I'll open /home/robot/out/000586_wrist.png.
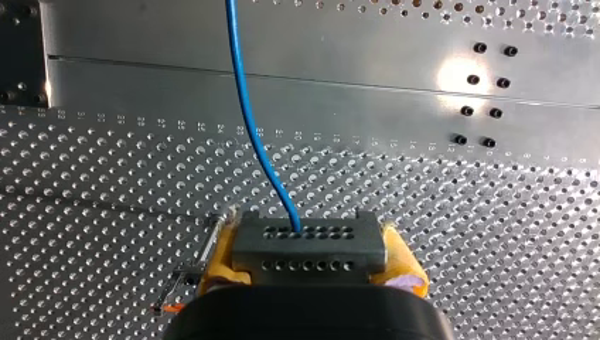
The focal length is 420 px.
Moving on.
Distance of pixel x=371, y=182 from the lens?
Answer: It's about 45.9 cm away.
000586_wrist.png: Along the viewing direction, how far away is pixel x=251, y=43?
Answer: The camera is 41.1 cm from pixel x=251, y=43.
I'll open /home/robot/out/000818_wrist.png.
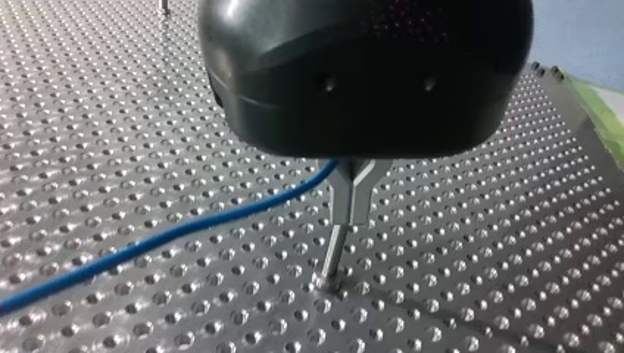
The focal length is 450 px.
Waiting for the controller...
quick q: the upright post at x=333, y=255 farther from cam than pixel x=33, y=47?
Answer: No.
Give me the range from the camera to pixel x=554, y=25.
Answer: 76.5 cm or so.
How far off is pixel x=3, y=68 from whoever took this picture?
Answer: 39.3 cm from the camera.
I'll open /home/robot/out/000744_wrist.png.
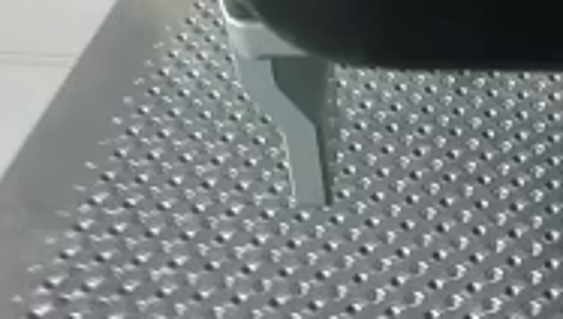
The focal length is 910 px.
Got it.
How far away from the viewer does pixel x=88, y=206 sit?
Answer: Pixel x=88, y=206 sits about 54.6 cm away.
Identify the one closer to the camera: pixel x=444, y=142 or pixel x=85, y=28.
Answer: Pixel x=444, y=142 is nearer the lens.
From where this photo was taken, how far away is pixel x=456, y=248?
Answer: 48.8 cm.
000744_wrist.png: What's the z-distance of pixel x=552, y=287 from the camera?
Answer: Approximately 46.0 cm.
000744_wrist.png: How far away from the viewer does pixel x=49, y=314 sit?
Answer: It's roughly 49.3 cm from the lens.
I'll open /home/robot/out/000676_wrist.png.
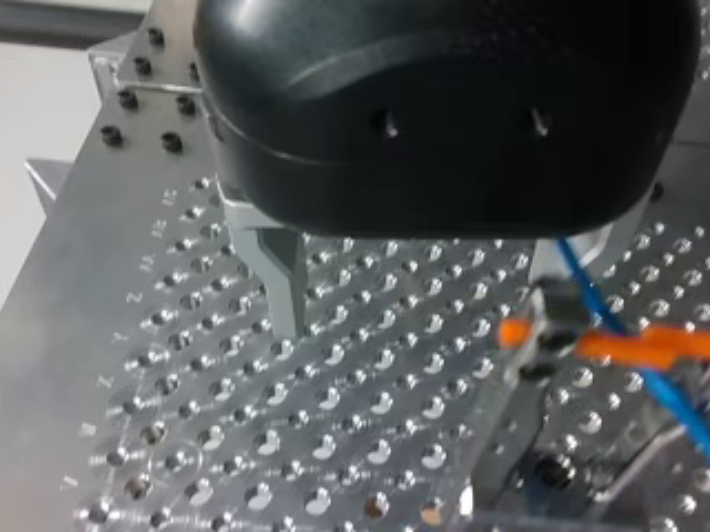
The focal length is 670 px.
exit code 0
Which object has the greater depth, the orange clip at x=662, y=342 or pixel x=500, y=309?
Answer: It's pixel x=500, y=309.
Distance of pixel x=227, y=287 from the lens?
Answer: 28.6 cm, roughly.
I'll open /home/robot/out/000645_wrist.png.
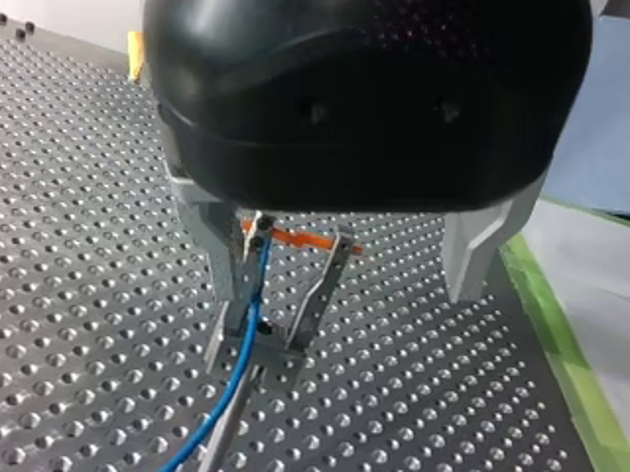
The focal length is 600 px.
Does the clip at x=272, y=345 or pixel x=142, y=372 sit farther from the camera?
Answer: Pixel x=142, y=372, it's more distant.
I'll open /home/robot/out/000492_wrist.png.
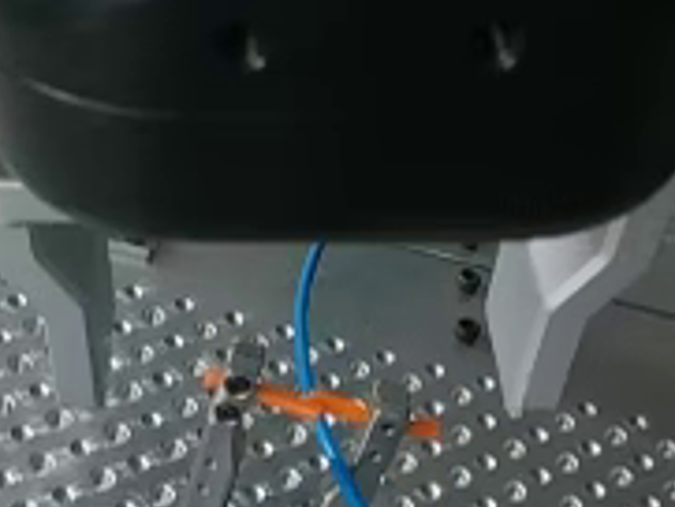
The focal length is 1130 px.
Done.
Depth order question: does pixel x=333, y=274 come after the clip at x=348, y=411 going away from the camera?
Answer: Yes.
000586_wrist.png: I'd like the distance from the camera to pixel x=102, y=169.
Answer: Somewhere near 44.9 cm.
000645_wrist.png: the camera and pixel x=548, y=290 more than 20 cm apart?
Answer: Yes.
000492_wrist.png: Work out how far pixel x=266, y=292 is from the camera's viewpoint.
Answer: Estimated at 44.9 cm.
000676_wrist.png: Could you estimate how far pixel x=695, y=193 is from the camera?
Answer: About 34.4 cm.
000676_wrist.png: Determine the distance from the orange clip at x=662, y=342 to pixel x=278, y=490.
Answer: Estimated: 17.7 cm.
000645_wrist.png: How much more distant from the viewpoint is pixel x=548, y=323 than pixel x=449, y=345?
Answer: 7.6 cm behind.
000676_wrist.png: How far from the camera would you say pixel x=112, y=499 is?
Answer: Roughly 22.5 cm.
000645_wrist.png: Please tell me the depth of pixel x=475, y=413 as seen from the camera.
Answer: Pixel x=475, y=413 sits about 38.8 cm away.
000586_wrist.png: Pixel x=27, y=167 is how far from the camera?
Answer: Estimated at 44.8 cm.
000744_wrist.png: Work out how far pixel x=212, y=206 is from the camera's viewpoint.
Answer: Pixel x=212, y=206 sits about 53.5 cm away.
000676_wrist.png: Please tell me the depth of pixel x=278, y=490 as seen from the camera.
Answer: It's roughly 23.0 cm from the lens.
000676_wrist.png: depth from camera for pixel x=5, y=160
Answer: The depth is 36.4 cm.
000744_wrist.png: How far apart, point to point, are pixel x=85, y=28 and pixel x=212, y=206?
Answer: Straight line: 129.6 cm.
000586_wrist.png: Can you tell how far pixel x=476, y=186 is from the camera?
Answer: About 45.8 cm from the camera.
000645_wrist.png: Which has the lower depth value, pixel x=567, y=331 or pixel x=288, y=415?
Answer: That would be pixel x=288, y=415.
